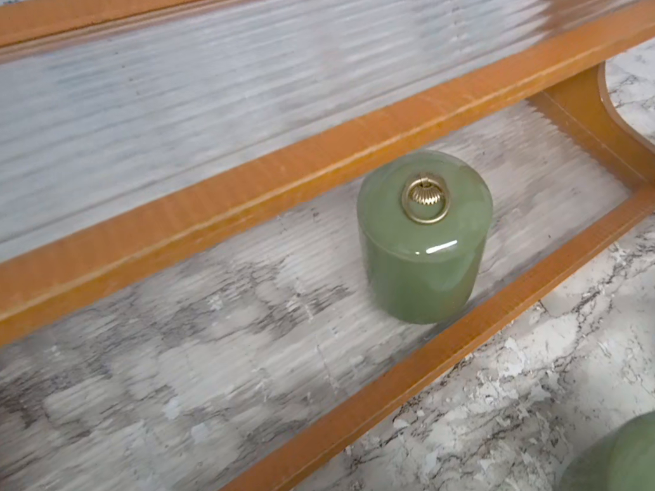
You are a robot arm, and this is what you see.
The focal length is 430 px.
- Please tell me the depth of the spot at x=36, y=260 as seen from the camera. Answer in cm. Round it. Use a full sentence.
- Measured from the camera, the spot at x=36, y=260 is 15 cm away.
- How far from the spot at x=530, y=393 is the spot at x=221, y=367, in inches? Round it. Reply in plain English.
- Straight-line distance, the spot at x=221, y=367 to the spot at x=530, y=393: 8 in.
